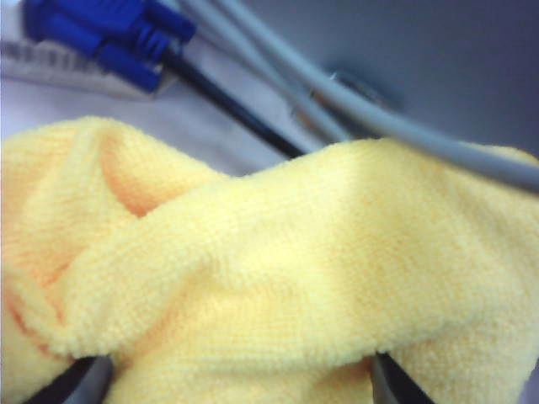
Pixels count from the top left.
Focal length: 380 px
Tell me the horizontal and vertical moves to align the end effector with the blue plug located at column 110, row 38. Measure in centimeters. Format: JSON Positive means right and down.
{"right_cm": -4.0, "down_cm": -6.4}
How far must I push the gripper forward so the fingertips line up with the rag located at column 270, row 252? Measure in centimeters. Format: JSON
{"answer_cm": 1.5}
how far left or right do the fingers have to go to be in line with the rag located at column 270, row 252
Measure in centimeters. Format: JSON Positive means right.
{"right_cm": 0.8}
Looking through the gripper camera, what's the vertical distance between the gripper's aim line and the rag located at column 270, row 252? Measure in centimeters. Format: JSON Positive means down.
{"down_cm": -1.9}
